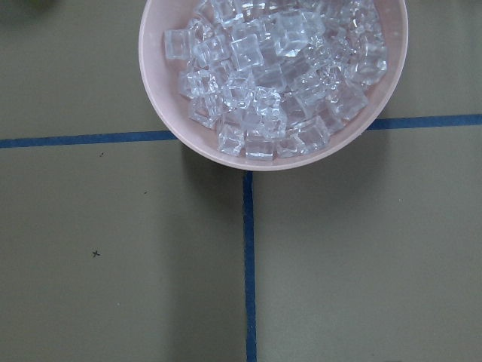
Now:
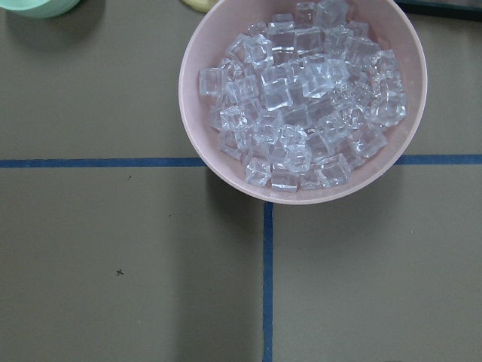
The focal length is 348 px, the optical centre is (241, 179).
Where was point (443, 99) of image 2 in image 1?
[431, 56]
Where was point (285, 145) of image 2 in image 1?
[258, 109]
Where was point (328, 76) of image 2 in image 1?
[302, 31]
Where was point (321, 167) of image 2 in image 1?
[297, 131]
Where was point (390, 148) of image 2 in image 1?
[371, 107]
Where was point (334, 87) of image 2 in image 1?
[308, 42]
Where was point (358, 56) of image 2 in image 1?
[334, 9]
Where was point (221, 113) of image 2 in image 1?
[189, 77]
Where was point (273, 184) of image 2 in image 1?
[247, 153]
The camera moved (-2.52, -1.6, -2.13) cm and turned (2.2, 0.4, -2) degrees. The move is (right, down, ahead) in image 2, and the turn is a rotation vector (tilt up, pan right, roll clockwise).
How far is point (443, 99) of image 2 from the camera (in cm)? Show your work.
Match in image 1: (431, 56)
Lens distortion: small
Without the rotation = (431, 56) rotated by (-2.2, -0.4, 2) degrees = (429, 78)
Parallax in y = 78 - 99 = -21 px
Pixels from centre = 78 - 179 = -101 px
Depth = (focal length · move down - pixels from centre · move ahead) / parallax = (348 · (-1.6) - (-101) · (-2.13)) / (-21) = (-556.8 - 215.13) / (-21) = -771.93 / (-21) = 36.8 cm
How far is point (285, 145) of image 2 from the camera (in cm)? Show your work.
Match in image 1: (258, 109)
Lens distortion: small
Without the rotation = (258, 109) rotated by (-2.2, -0.4, 2) degrees = (258, 123)
Parallax in x = 258 - 285 = -27 px
Pixels from centre = 258 - 241 = 17 px
Depth = (focal length · move right - pixels from centre · move ahead) / parallax = (348 · (-2.52) - 17 · (-2.13)) / (-27) = (-876.96 - (-36.21)) / (-27) = -840.75 / (-27) = 31.1 cm
